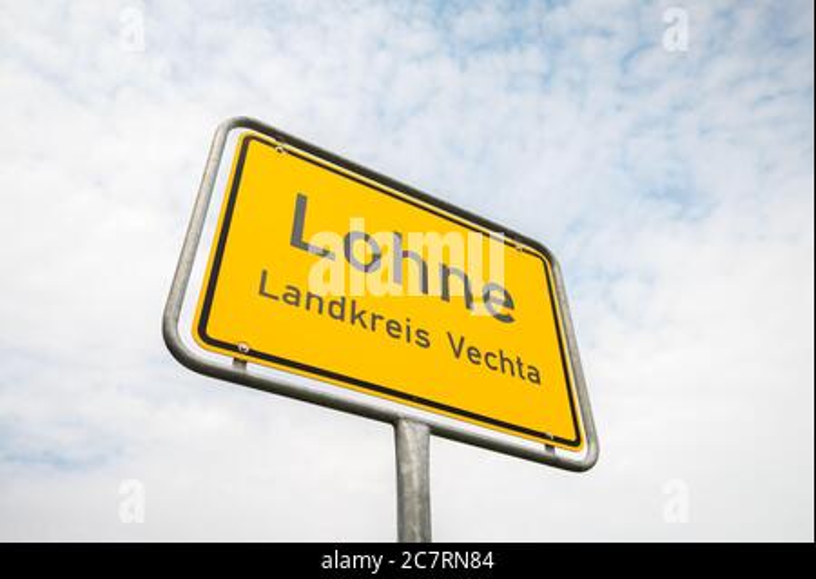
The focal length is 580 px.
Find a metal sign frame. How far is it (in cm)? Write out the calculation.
Pixel: (340, 400)
Edge pixels: (187, 229), (593, 461)
Apparent span = √((593 − 187)² + (461 − 229)²) = 468 px
Real span ≈ 111.0 cm
Depth = focal length × real span / apparent span = 580 × 111.0 / 468 = 137.6 cm
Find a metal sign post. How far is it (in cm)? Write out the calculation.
Pixel: (412, 481)
Edge pixels: (408, 420), (414, 541)
Apparent span = √((414 − 408)² + (541 − 420)²) = 121 px
Real span ≈ 27.5 cm
Depth = focal length × real span / apparent span = 580 × 27.5 / 121 = 131.8 cm
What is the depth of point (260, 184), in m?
1.681
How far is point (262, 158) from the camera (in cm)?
173.9
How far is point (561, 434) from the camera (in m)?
1.753
